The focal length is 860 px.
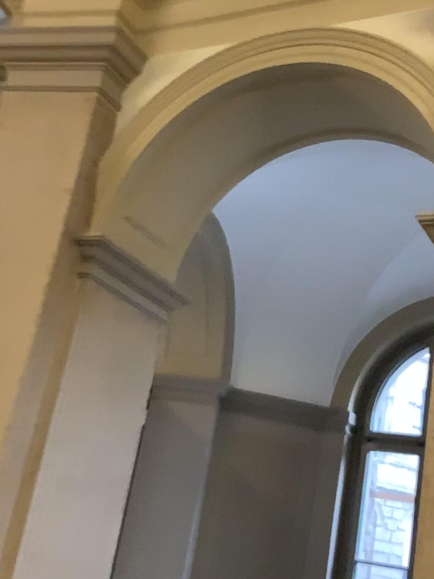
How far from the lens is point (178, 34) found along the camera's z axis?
439 centimetres

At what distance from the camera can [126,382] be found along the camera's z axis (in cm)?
447

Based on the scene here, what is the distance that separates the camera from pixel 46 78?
4385 mm

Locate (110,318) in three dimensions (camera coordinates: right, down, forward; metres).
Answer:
(-0.54, 0.15, 4.38)

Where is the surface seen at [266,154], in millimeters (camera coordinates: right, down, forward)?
(266, -729, 4639)

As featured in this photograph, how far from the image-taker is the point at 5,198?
13.8 ft

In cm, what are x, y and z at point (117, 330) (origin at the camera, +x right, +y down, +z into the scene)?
(-51, 21, 443)

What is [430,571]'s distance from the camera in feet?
8.67

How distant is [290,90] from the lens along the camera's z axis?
13.8ft

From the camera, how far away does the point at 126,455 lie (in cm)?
447

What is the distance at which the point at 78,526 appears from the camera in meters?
3.99

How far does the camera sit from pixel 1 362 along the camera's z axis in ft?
12.7
